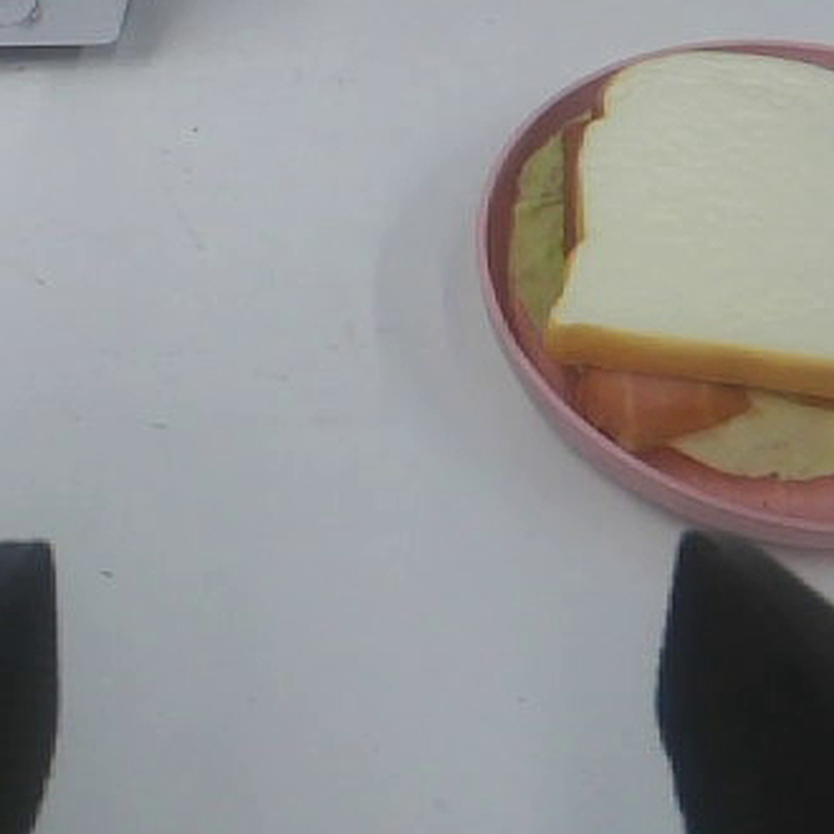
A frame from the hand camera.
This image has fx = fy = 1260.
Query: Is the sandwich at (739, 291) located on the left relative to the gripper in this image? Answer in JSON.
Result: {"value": false}
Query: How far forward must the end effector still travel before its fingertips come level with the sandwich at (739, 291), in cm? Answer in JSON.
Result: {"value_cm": 25.4}
